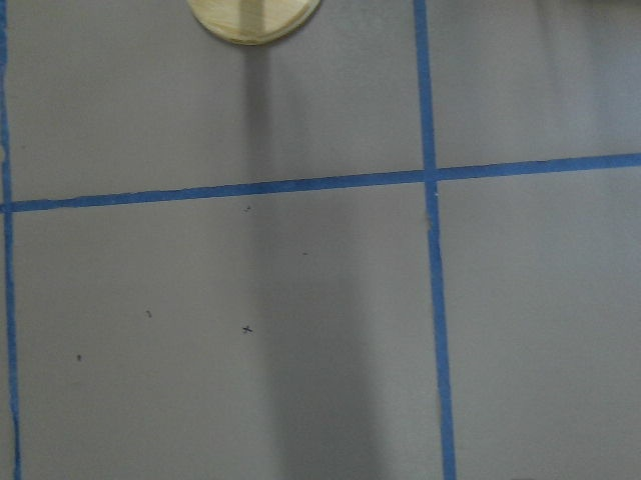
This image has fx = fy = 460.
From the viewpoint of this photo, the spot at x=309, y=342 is 0.401 meters away.
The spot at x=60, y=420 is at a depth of 0.435 meters.
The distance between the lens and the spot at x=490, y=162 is 0.381 meters.
